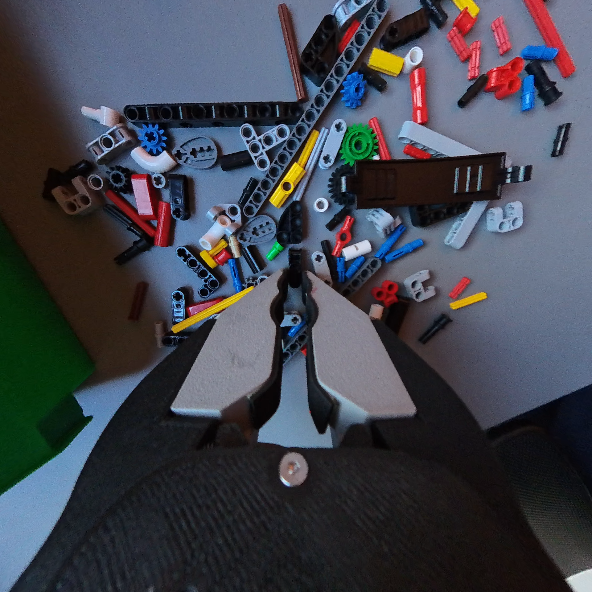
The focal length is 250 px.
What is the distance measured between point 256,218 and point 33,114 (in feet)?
0.391

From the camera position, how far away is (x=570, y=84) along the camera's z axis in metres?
0.137

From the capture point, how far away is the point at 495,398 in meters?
0.192

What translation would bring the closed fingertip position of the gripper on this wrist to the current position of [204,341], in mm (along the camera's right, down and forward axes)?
(-31, 31, -67)

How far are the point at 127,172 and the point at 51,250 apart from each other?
6.6 centimetres

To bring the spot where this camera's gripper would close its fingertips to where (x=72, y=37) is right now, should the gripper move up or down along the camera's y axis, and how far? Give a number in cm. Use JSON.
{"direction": "up", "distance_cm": 10.7}

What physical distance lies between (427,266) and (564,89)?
0.383 ft

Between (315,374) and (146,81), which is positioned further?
(146,81)

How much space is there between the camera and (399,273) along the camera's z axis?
0.526 ft

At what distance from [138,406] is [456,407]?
83 mm

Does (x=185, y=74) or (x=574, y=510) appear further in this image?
(x=574, y=510)

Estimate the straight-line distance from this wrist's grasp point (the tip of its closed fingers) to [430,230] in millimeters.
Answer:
88

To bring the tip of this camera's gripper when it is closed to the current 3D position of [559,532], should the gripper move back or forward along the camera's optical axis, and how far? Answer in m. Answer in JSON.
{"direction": "forward", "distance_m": 0.102}

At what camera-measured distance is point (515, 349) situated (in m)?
0.181

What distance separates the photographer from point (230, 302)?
0.477ft

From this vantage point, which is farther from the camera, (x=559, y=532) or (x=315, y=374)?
(x=559, y=532)

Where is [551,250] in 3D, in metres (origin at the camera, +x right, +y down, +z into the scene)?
(0.167, -0.030, 0.162)

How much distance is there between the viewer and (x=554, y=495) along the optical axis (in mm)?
241

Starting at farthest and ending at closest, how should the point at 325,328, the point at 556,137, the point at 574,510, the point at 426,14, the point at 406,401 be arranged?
1. the point at 574,510
2. the point at 556,137
3. the point at 426,14
4. the point at 325,328
5. the point at 406,401

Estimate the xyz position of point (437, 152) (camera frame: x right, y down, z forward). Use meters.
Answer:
(0.078, -0.080, 0.138)

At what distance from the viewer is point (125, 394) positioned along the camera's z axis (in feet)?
0.554

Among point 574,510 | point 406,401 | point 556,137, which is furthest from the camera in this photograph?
point 574,510

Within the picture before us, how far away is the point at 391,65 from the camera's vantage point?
124 mm

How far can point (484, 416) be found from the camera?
0.196 m

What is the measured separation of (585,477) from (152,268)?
1.419 feet

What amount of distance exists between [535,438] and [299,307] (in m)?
0.266

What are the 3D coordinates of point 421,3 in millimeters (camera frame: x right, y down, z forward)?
(62, -143, 121)
